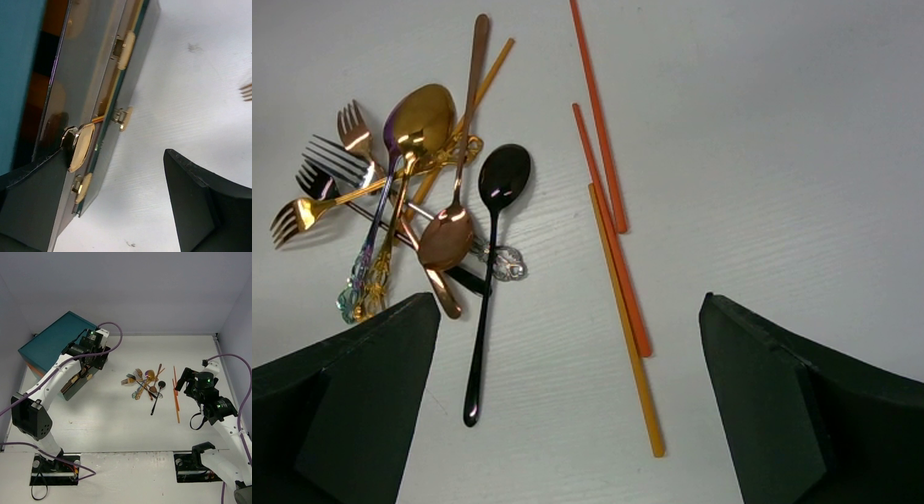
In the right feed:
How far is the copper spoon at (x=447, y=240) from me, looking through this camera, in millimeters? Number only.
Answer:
336
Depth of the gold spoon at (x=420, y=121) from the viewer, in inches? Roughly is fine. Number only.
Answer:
14
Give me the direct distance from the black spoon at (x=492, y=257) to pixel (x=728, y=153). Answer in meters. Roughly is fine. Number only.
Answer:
0.18
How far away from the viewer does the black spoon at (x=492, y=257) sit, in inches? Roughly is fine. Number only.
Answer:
14
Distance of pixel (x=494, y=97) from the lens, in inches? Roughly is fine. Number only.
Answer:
14
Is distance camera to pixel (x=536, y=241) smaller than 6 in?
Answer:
No
